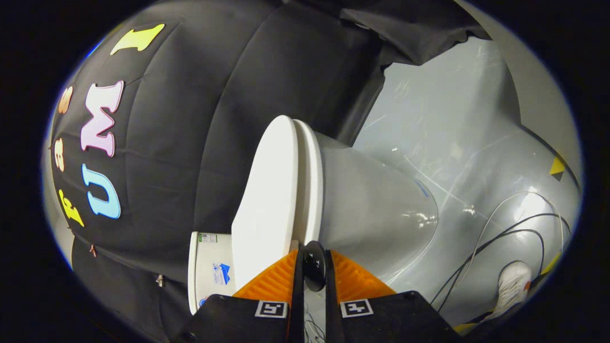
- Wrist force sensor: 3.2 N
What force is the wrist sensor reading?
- 3.2 N
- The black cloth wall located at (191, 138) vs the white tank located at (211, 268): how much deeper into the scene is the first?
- 188 millimeters
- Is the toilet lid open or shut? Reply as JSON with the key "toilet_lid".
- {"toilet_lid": "shut"}
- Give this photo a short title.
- Gripper facing a toilet
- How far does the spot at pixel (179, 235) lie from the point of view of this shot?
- 735 millimeters
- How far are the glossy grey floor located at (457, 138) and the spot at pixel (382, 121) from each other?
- 465 millimeters
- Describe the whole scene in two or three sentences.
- A gripper with orange fingers is in front of a white toilet on a shiny grey floor. Behind the toilet hangs black cloth decorated with colourful letters and numbers. Dark cables and part of a shoe can be seen on the right.
